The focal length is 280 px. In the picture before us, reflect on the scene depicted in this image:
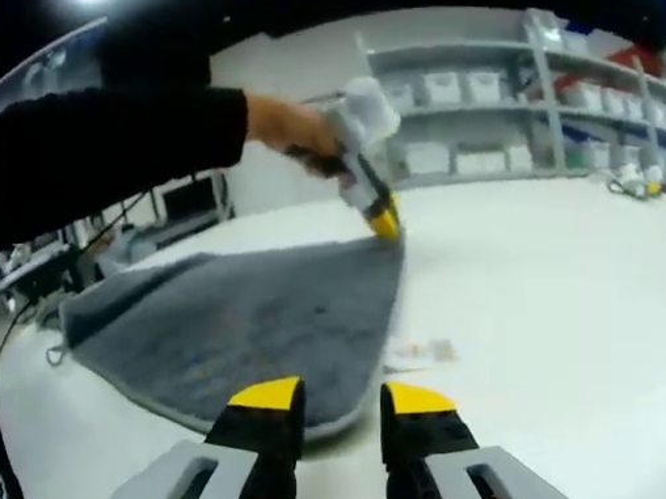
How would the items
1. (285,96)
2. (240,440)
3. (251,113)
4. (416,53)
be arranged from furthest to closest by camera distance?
(285,96), (416,53), (251,113), (240,440)

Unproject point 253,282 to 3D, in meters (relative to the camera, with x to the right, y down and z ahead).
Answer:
(-0.095, 0.039, 0.324)

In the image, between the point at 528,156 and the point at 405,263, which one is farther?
the point at 528,156

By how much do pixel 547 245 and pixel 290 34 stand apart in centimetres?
328.6

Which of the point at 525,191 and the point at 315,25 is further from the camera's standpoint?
the point at 315,25

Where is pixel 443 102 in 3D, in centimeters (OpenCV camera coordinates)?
(82.8, -111.1, 177.0)

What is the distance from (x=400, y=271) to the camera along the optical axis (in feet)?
0.877

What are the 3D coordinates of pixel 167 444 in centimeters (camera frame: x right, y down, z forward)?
(-9.3, 10.8, 10.5)

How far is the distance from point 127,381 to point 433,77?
2.274 metres

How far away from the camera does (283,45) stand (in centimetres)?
244.3

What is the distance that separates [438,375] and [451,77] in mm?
2218

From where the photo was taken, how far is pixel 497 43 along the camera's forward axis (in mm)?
1472

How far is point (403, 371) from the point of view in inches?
5.74

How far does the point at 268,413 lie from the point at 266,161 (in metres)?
2.888

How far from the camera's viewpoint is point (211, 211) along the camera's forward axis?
2744mm

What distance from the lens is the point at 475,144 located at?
7.725ft

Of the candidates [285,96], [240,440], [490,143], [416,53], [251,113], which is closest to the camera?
[240,440]

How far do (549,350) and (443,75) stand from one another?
2.191 metres

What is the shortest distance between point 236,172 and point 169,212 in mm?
1760

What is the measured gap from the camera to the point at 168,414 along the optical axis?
12.4cm

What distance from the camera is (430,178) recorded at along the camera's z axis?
2.111 metres

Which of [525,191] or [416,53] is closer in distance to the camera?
[525,191]

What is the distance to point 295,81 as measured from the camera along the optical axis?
255.5 cm
